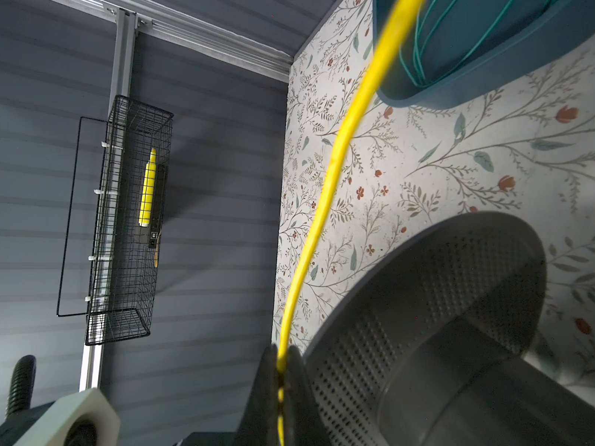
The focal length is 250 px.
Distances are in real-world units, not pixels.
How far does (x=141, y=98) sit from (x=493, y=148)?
627mm

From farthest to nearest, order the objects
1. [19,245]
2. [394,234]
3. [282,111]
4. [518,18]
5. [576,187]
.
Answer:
[282,111]
[19,245]
[394,234]
[518,18]
[576,187]

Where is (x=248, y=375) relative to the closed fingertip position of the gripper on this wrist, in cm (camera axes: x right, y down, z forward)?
(-12.1, 32.1, 55.5)

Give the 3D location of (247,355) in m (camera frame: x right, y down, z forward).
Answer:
(-0.131, 0.320, 0.648)

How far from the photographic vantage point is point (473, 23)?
0.789ft

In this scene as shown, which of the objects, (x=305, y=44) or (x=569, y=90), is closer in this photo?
(x=569, y=90)

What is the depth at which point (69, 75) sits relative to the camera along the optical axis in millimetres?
467

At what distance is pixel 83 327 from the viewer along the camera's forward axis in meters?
0.48

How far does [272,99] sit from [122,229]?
18.65 inches

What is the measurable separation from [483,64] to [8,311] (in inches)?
29.57

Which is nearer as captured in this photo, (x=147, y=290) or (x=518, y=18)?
(x=518, y=18)

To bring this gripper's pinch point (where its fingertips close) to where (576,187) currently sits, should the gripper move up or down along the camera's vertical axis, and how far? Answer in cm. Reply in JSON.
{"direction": "up", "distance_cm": 7.1}

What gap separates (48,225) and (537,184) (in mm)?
711

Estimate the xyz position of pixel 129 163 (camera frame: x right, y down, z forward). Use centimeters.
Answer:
(-35.7, -11.8, 50.7)

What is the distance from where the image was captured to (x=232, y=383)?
0.63 metres

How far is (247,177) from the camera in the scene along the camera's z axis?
2.102 ft

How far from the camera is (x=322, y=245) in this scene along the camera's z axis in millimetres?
445

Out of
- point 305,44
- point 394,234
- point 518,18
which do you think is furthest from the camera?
point 305,44

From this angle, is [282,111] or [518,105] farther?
[282,111]

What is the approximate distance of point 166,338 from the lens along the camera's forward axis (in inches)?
22.00

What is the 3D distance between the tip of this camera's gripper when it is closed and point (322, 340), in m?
0.02

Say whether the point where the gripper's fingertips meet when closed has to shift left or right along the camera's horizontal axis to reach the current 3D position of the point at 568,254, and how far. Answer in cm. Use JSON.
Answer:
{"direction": "right", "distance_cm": 19.0}

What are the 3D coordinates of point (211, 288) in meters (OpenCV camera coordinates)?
(-0.213, 0.149, 0.603)

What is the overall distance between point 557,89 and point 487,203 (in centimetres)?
8.6

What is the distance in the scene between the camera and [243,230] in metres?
0.64

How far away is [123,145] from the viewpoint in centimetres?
49.4

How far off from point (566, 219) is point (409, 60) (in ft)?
0.65
